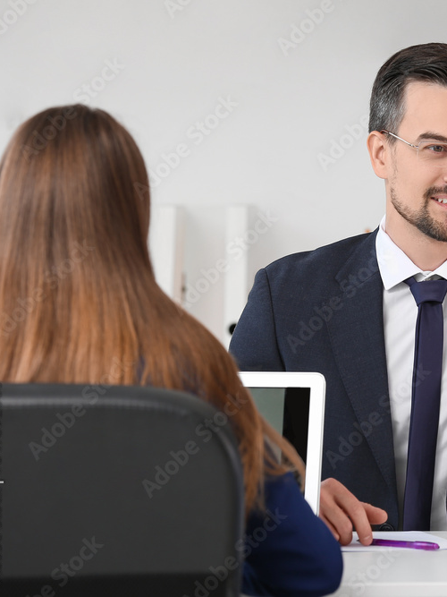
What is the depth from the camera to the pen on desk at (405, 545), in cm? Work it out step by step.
Edges: (371, 541), (439, 547)
Real size across the line of sight ≈ 7.9 cm
Apparent size = √((439 − 371)² + (547 − 541)²) = 68 px
Focal length ≈ 2240 px
Depth = focal length × real size ÷ apparent size = 2240 × 7.9 ÷ 68 = 260.2 cm
